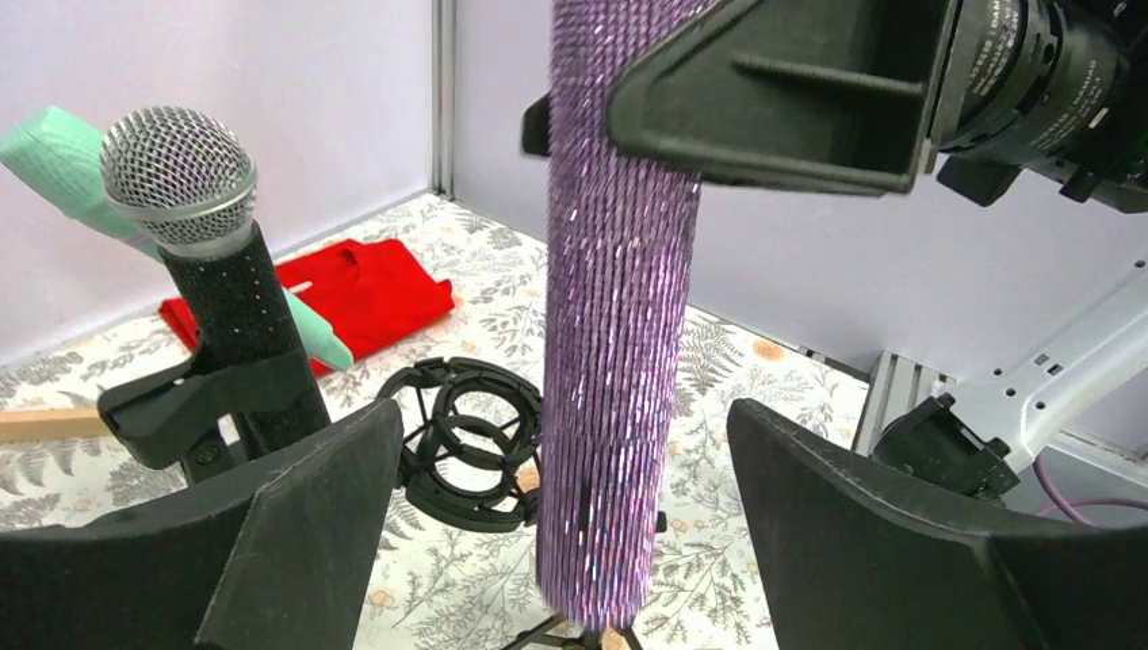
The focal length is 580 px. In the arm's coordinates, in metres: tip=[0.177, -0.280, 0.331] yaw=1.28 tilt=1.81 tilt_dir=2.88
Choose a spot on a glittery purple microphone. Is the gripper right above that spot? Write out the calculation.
Glittery purple microphone: pixel (623, 202)
Where the gripper would land: (551, 504)
Error right in the image ≈ 0.007 m
Error up in the image ≈ 0.022 m
Image right, in the arm's axes = (cos(yaw), sin(yaw)) = (cos(1.28), sin(1.28)) = (0.287, 0.958)
Image up, in the arm's axes = (-sin(yaw), cos(yaw)) = (-0.958, 0.287)
Move = error right × image right + error up × image up = 0.007 × (0.287, 0.958) + 0.022 × (-0.958, 0.287) = (-0.019, 0.013) m
Target = tip + move = (0.177, -0.280) + (-0.019, 0.013) = (0.158, -0.267) m
Length of the move = √((-0.019)² + 0.013²) = 0.023 m
Lined up (within 0.02 m)? 0.023 ≥ 0.02, so no
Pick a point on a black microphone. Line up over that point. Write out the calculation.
Black microphone: pixel (178, 168)
Where the gripper would land: (551, 504)
Error right in the image ≈ -0.143 m
Error up in the image ≈ 0.093 m
Image right, in the arm's axes = (cos(yaw), sin(yaw)) = (cos(1.28), sin(1.28)) = (0.287, 0.958)
Image up, in the arm's axes = (-sin(yaw), cos(yaw)) = (-0.958, 0.287)
Move = error right × image right + error up × image up = -0.143 × (0.287, 0.958) + 0.093 × (-0.958, 0.287) = (-0.130, -0.110) m
Target = tip + move = (0.177, -0.280) + (-0.130, -0.110) = (0.047, -0.390) m
Length of the move = √((-0.130)² + (-0.110)²) = 0.170 m
Lined up already (within 0.02 m)? 0.170 ≥ 0.02, so no
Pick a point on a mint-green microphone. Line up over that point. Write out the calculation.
Mint-green microphone: pixel (49, 149)
Where the gripper would land: (551, 504)
Error right in the image ≈ -0.247 m
Error up in the image ≈ 0.164 m
Image right, in the arm's axes = (cos(yaw), sin(yaw)) = (cos(1.28), sin(1.28)) = (0.287, 0.958)
Image up, in the arm's axes = (-sin(yaw), cos(yaw)) = (-0.958, 0.287)
Move = error right × image right + error up × image up = -0.247 × (0.287, 0.958) + 0.164 × (-0.958, 0.287) = (-0.228, -0.190) m
Target = tip + move = (0.177, -0.280) + (-0.228, -0.190) = (-0.051, -0.470) m
Length of the move = √((-0.228)² + (-0.190)²) = 0.297 m
Lined up already (within 0.02 m)? 0.297 ≥ 0.02, so no
